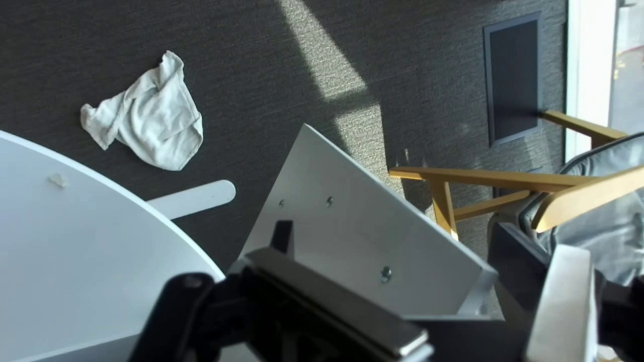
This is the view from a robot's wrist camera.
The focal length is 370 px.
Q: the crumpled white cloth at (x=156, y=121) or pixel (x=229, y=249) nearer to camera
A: The crumpled white cloth at (x=156, y=121).
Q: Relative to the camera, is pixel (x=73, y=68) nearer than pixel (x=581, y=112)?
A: Yes.
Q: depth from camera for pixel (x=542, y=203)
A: 0.85 m.
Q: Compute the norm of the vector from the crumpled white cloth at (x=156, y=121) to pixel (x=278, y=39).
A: 0.48 m.
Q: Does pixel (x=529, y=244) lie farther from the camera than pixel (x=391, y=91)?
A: No.
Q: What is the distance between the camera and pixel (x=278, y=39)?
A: 1.26 m.
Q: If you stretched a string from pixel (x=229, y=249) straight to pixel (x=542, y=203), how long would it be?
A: 1.08 m.
